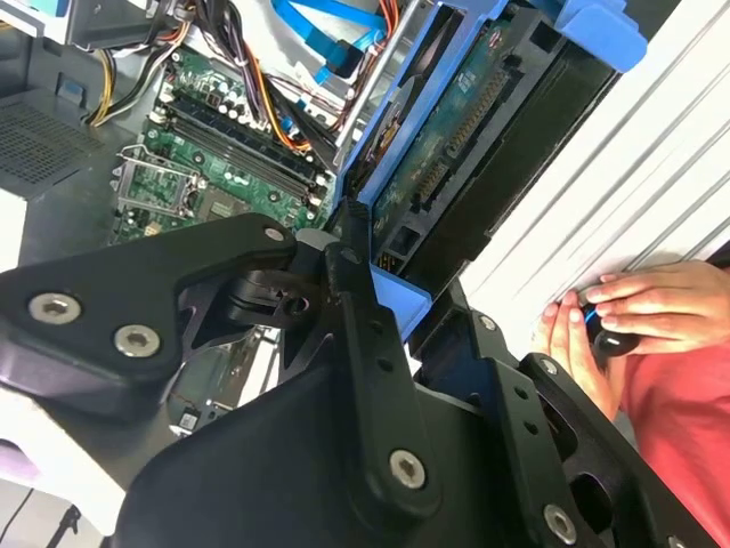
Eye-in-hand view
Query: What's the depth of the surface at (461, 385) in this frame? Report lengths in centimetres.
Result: 11 centimetres
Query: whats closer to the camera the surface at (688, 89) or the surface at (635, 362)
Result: the surface at (688, 89)
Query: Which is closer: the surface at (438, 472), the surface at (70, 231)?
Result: the surface at (438, 472)
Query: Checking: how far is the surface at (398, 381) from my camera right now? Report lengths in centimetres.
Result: 8 centimetres
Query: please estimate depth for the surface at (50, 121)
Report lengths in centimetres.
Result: 36 centimetres
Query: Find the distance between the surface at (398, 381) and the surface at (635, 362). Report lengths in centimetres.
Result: 70 centimetres
